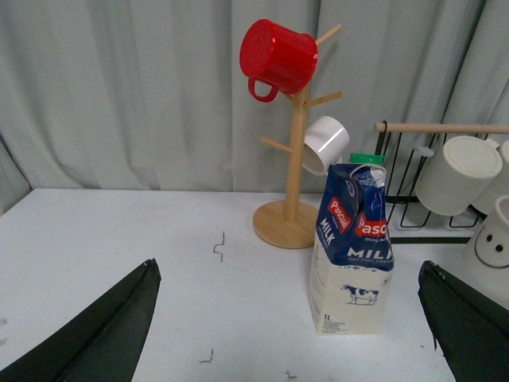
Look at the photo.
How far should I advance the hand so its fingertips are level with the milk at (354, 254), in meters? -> 0.154
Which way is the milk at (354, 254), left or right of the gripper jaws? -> right
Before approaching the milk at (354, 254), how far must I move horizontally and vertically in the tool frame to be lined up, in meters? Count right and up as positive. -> (0.086, -0.128)
